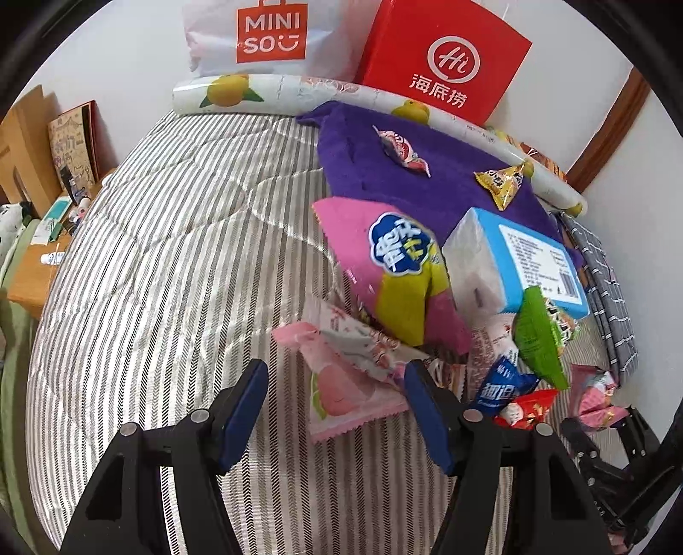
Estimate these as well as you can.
- Distance from camera to point <206, 90>: does it exceed 10 centimetres? Return a boolean.
- True
- Tell me the distance between point <407, 488> and point <206, 90>. In centimetres, please. Roughly is fine. Say it as you would aloud.
- Forty-four centimetres.
- Find the real distance, not the image one, between point <386, 211> and point <366, 273>. In centimetres, please. Roughly is fine. Say it as you would aloud.
- Four centimetres.
- Estimate the distance from the camera to point <386, 211>. In centimetres, please. Roughly is fine. Say it as you would aloud.
- Fourteen centimetres.
- From the camera's point of view, which is nearer: point <274, 359> or point <387, 86>?
- Point <274, 359>.
- Estimate the distance from the camera to point <407, 488>. In centimetres, please. Roughly is fine. Say it as you would aloud.
- Thirteen centimetres.
- In three-dimensional space, how far apart are point <331, 281> and point <274, 359>, in centimetres? Roughly is fine. Say it as you would aloud.
- Seven centimetres.
- Depth-wise, which is further back, point <331, 281> or point <366, 273>?
- Point <331, 281>.
